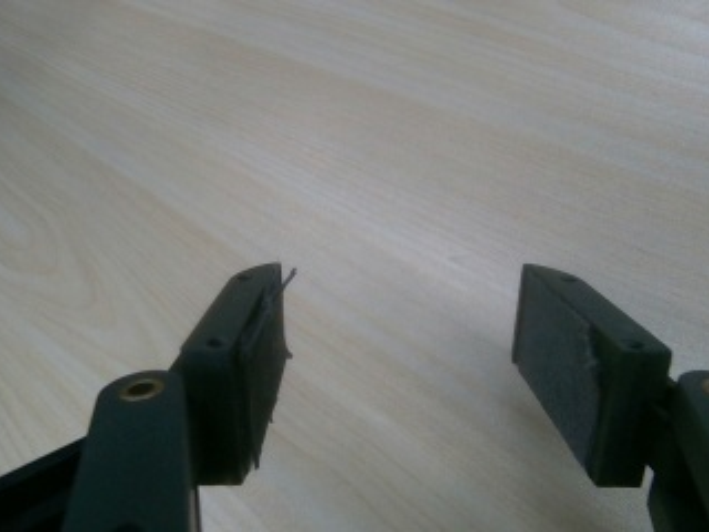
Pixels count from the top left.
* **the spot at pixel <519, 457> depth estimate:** 0.12 m.
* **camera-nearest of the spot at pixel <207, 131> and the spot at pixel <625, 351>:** The spot at pixel <625, 351>.
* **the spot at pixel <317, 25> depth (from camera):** 0.21 m.
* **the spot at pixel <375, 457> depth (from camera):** 0.13 m.
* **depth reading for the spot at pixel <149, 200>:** 0.20 m.
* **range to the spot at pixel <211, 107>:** 0.21 m.
